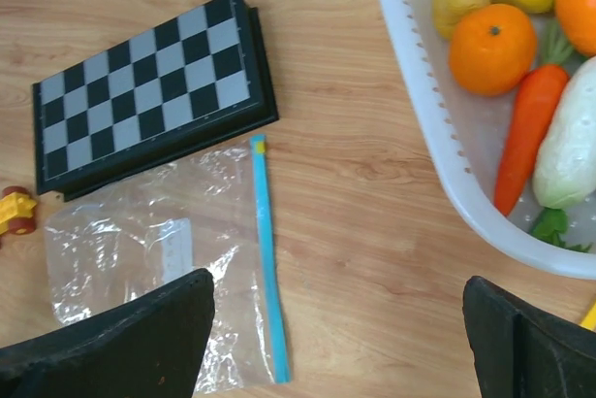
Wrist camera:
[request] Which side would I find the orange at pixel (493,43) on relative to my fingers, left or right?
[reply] Right
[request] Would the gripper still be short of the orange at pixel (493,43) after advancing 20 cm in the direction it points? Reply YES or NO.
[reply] YES
